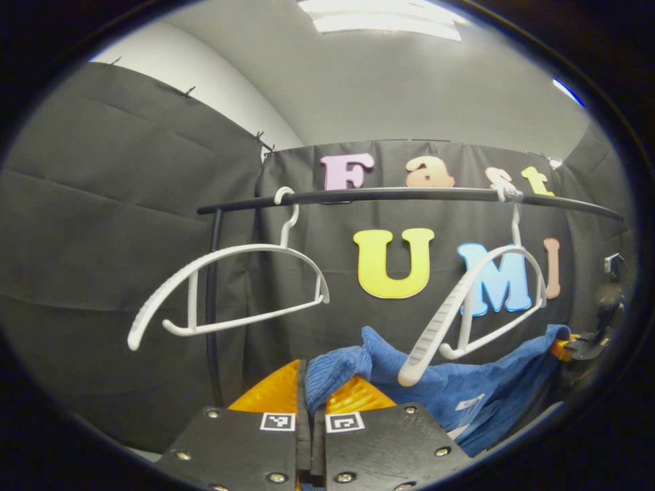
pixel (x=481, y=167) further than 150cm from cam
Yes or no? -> No
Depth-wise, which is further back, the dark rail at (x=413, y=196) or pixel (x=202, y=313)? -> Farther: pixel (x=202, y=313)
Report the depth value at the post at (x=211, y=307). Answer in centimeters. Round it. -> About 34cm.
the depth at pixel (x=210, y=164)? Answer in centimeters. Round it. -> Depth: 87cm.
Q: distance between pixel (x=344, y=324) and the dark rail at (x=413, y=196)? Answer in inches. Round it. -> The distance is about 27in.
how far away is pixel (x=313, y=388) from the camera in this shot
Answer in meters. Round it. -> Pixel (x=313, y=388) sits about 0.09m away.
